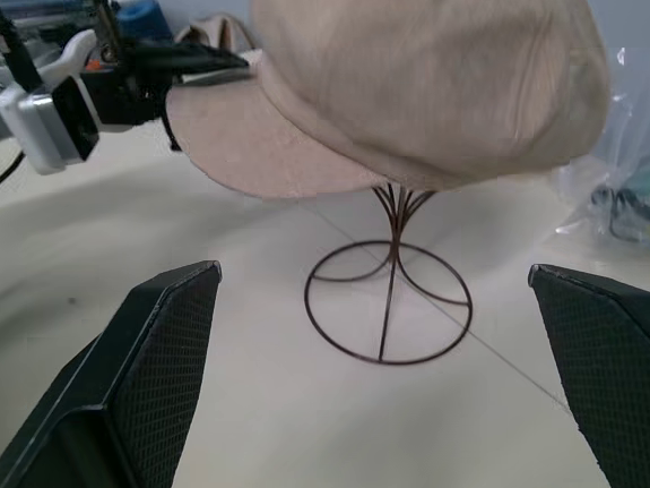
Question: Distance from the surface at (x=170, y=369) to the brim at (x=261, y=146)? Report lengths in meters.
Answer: 0.187 m

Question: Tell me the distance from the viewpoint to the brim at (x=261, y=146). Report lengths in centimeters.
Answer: 24.3 cm

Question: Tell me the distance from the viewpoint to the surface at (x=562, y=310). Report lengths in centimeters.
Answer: 9.1 cm

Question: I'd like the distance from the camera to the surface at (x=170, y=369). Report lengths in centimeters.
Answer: 7.1 cm

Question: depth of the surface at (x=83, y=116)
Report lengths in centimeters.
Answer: 27.5 cm

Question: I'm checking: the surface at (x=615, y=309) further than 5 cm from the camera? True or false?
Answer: true

